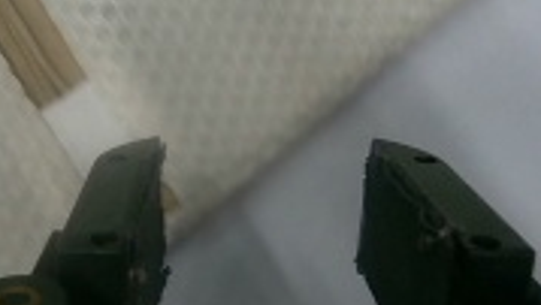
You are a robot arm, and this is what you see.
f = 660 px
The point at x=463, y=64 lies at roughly 15 cm from the camera.
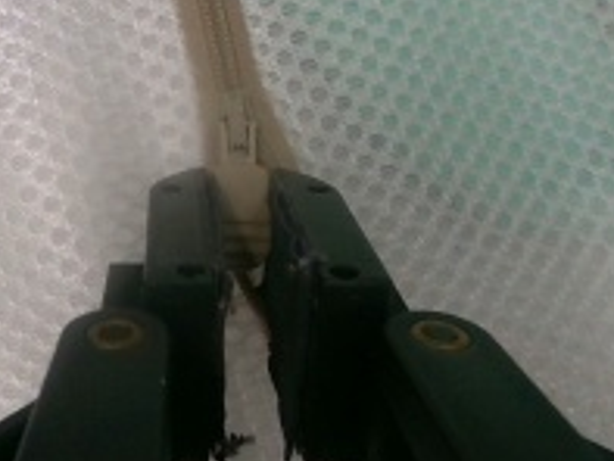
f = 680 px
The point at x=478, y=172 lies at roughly 14 cm from the camera.
